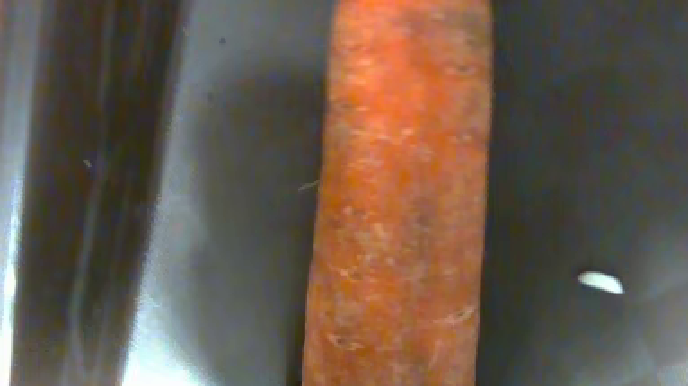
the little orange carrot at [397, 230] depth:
2.9 in
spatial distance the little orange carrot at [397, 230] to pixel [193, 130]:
1.3 in
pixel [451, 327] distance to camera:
2.9 in
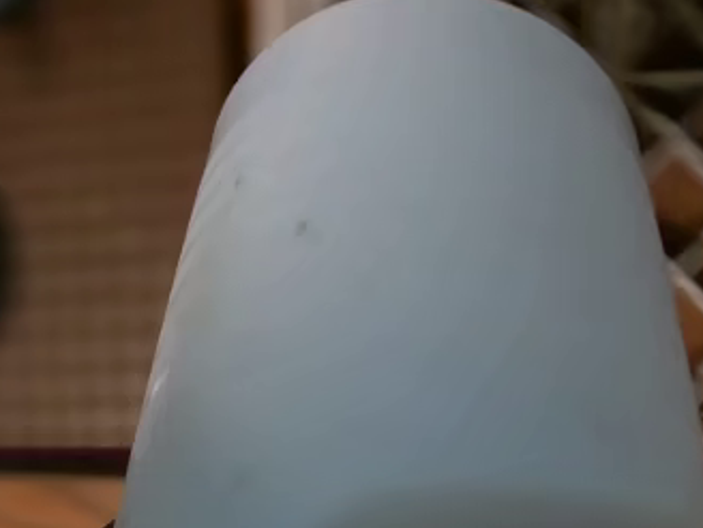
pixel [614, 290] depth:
3.0 in
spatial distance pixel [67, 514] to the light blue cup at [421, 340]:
13.6 in
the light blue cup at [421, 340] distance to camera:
2.7 in
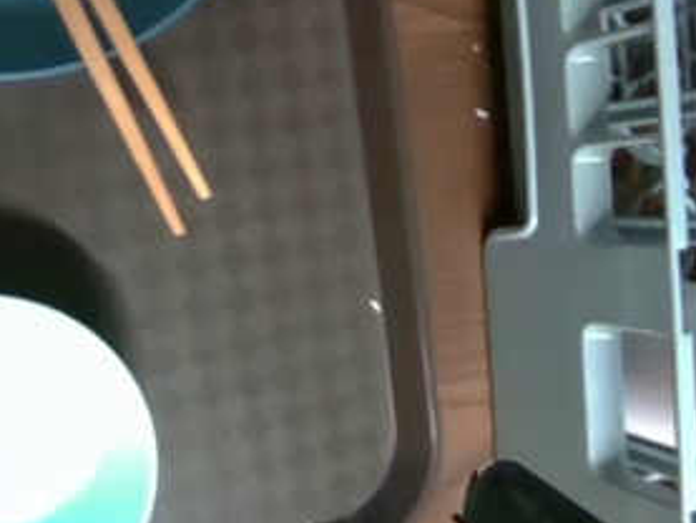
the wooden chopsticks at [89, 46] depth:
9.8 in
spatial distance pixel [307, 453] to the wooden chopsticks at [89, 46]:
7.7 in
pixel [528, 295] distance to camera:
14.5 in
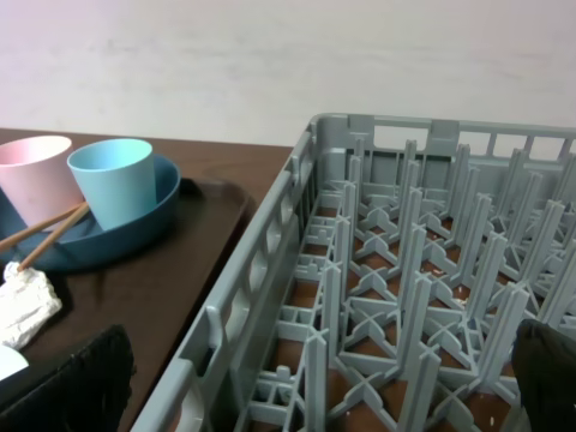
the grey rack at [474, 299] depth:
11.3 in
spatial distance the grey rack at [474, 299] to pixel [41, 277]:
13.7 in
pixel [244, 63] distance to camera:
22.4 in
